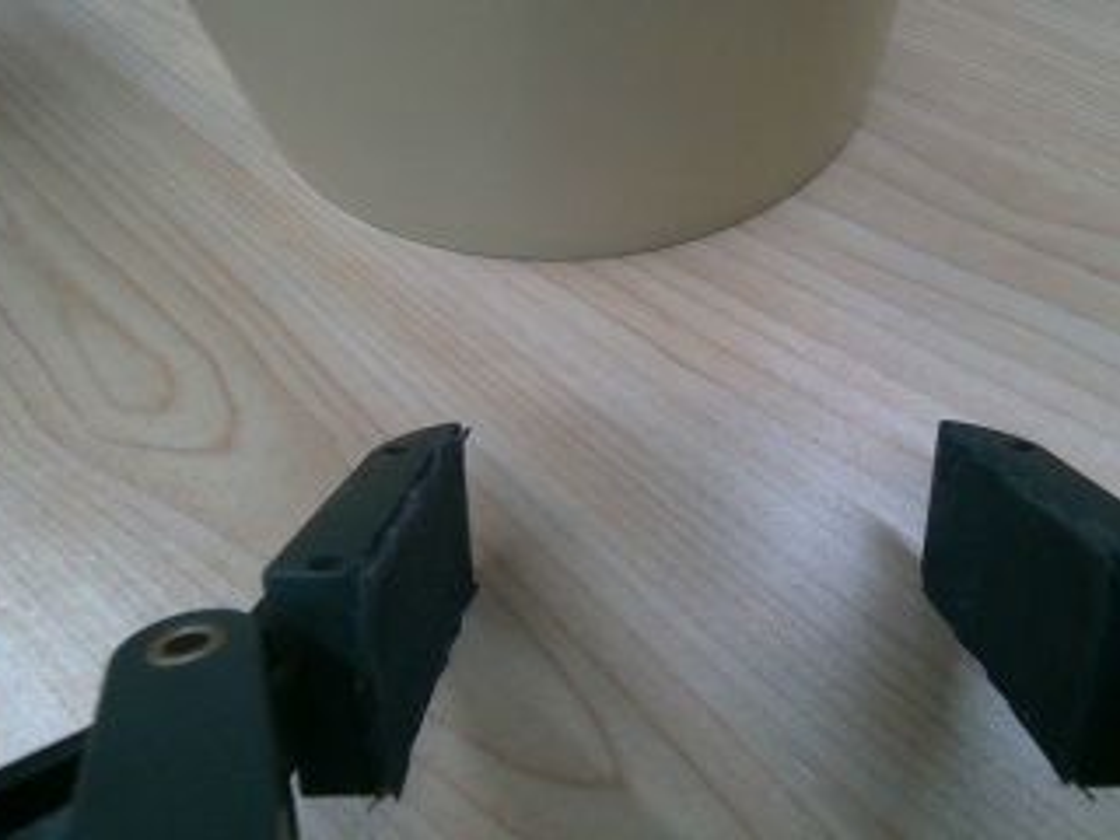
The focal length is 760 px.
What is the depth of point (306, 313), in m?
0.129
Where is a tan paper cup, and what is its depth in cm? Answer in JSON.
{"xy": [547, 131], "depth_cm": 11.1}
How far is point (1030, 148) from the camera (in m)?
0.151
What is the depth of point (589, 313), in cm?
12.9
